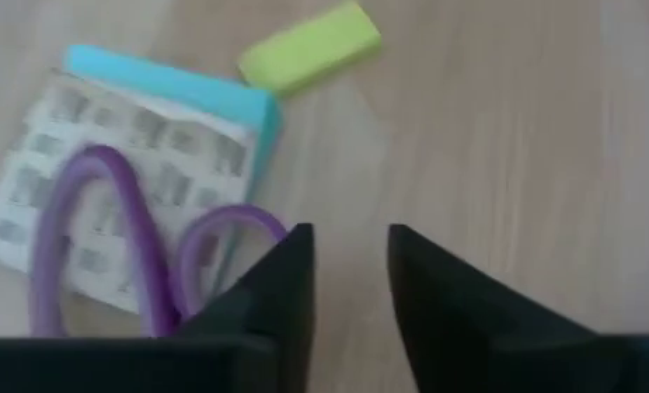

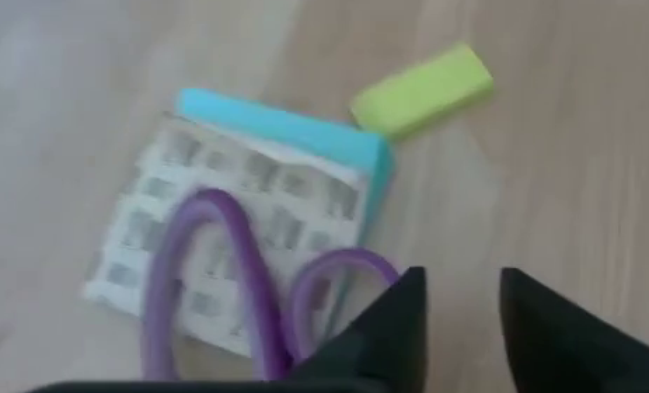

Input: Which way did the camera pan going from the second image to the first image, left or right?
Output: Right
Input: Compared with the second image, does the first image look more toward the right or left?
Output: Right
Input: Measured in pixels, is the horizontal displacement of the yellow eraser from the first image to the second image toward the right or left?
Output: Right
